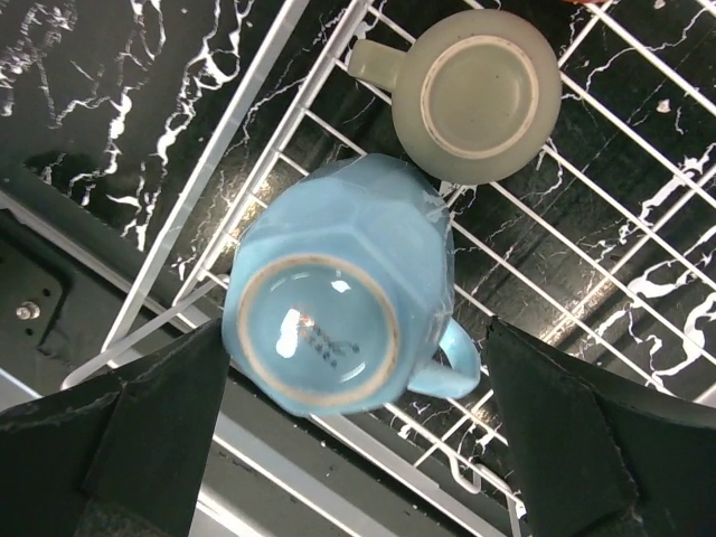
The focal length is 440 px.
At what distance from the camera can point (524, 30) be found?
0.15 meters

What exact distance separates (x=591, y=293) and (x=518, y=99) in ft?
0.52

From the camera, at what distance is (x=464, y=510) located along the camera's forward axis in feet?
0.88

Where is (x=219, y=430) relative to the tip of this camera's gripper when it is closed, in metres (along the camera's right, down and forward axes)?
(-0.064, 0.053, 0.052)

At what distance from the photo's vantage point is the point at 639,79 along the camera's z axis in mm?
224

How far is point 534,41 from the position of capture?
0.478 feet

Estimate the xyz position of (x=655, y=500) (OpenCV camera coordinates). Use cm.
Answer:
(4.3, 3.3, 6.4)

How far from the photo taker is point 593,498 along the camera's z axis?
0.262 ft

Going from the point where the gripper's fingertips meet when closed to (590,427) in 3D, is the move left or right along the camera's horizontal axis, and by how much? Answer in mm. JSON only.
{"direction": "right", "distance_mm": 44}

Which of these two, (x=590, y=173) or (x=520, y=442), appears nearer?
(x=520, y=442)

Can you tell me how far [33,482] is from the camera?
0.197 feet

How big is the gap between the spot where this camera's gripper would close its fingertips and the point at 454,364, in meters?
0.08

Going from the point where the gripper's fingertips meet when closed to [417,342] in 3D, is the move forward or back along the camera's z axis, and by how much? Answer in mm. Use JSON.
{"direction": "back", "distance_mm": 27}

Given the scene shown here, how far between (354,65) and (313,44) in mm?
97

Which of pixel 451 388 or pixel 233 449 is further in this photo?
pixel 233 449

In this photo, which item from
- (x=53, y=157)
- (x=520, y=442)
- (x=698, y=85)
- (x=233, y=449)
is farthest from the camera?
(x=53, y=157)

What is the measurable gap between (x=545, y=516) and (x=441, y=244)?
8.1 centimetres

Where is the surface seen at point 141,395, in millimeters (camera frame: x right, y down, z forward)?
(-45, 25, 88)

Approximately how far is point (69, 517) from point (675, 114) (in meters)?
0.29

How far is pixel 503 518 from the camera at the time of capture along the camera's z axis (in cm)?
30.1

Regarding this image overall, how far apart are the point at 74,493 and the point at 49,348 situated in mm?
331

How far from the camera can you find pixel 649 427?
0.06 metres

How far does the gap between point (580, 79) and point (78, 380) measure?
0.28 metres

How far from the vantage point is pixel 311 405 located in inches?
5.13

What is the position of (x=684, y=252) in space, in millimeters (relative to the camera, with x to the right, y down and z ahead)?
(183, -12, 246)

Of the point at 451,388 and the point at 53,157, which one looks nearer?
the point at 451,388

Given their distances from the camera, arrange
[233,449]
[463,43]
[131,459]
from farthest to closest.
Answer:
[233,449]
[463,43]
[131,459]
